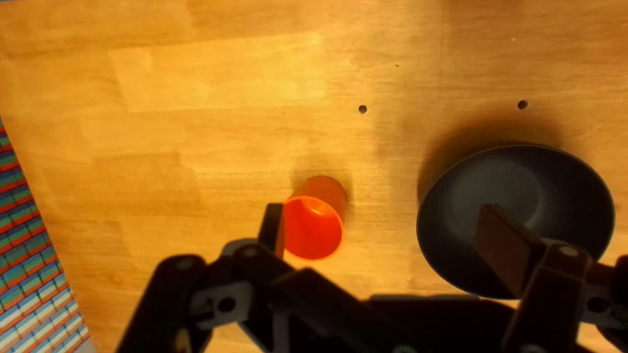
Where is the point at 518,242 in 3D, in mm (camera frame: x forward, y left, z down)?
(129, -73, 23)

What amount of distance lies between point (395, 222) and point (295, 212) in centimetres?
12.4

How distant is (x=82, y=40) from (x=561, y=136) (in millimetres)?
559

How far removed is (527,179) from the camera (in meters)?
0.386

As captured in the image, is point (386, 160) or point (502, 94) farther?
point (386, 160)

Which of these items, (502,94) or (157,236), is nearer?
(502,94)

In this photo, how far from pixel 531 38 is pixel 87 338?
2.766 ft

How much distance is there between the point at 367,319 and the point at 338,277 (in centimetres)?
43.3

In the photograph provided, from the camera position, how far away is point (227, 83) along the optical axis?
423 millimetres

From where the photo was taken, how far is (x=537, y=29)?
0.336 metres

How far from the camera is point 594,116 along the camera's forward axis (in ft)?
1.158

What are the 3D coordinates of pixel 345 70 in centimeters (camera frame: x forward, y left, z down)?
(38.7, -3.2, -11.6)

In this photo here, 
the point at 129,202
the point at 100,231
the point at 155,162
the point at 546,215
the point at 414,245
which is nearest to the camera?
the point at 546,215

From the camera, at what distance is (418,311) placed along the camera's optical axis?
0.298 feet

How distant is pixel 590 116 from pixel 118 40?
20.67 inches

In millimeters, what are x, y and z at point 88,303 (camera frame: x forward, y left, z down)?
(642, 405, 224)

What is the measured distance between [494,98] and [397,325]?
0.351 meters

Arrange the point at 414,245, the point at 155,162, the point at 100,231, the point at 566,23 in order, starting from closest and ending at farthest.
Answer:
1. the point at 566,23
2. the point at 414,245
3. the point at 155,162
4. the point at 100,231

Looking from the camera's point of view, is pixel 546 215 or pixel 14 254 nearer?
pixel 546 215

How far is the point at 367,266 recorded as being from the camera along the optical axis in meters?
0.478

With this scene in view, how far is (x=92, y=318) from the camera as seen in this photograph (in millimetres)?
656

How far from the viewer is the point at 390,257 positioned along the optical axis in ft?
1.525

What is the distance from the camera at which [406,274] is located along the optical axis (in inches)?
18.47
